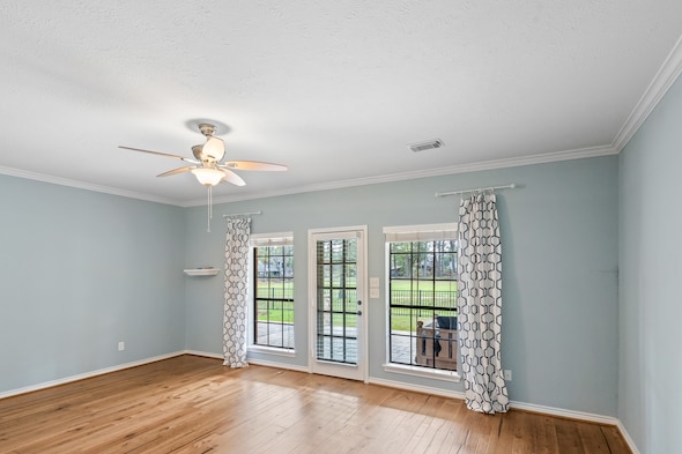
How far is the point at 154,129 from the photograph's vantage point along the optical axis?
126 inches

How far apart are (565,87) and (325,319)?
13.2 ft

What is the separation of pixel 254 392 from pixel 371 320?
66.8 inches

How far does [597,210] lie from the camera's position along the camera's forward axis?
388 centimetres

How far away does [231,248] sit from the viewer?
6.06 m

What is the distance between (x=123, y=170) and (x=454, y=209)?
4007 millimetres

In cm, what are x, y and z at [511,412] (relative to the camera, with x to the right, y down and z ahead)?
(177, 194, 403)

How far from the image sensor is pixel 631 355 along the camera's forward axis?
3.28 metres

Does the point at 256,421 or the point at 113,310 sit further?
the point at 113,310

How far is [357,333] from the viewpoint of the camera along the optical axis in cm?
513

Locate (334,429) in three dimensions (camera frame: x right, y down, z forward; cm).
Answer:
(-6, 191, 361)

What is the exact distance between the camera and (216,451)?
124 inches

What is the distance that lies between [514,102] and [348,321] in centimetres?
350

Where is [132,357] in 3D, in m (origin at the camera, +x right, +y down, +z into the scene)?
(-3.21, 2.01, 5.81)

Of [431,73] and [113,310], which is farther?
[113,310]

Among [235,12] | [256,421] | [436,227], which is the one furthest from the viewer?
[436,227]

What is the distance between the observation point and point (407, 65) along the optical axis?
2.23 metres

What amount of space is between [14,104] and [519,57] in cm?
335

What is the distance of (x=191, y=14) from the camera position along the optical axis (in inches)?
68.8

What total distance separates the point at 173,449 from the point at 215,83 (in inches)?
116

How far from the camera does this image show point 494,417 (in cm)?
392

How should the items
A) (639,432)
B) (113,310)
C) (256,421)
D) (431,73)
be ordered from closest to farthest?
1. (431,73)
2. (639,432)
3. (256,421)
4. (113,310)

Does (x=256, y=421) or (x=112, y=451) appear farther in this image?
(x=256, y=421)
